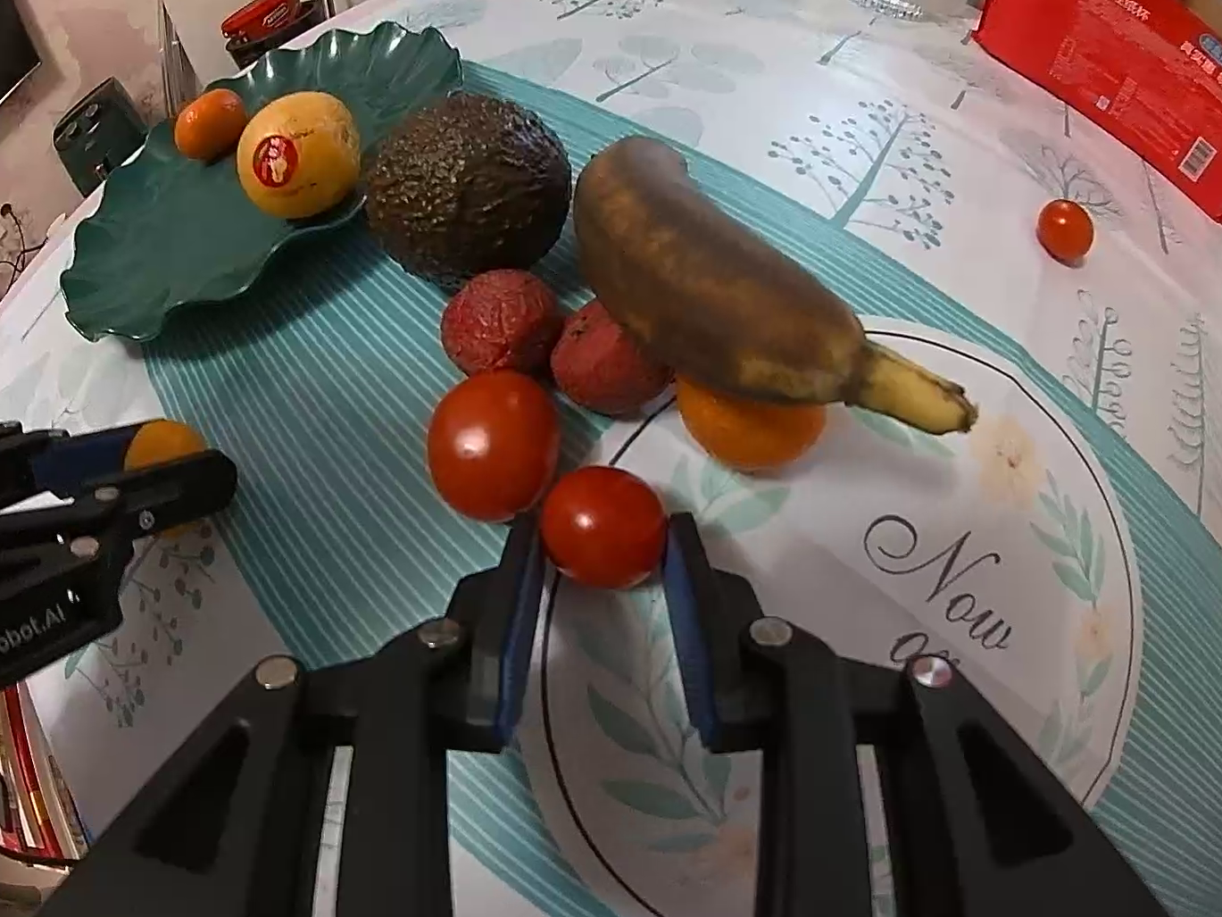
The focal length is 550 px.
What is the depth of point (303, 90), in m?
0.26
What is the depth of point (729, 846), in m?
0.09
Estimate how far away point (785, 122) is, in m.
0.23
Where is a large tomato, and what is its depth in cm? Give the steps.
Location: (493, 444)
Edges: (494, 370), (494, 522)
Size in the image = 522 − 370 = 152 px
Actual size ≈ 3.6 cm
Distance = focal length × actual size ÷ size in the image = 550 × 3.6 ÷ 152 = 13.0 cm
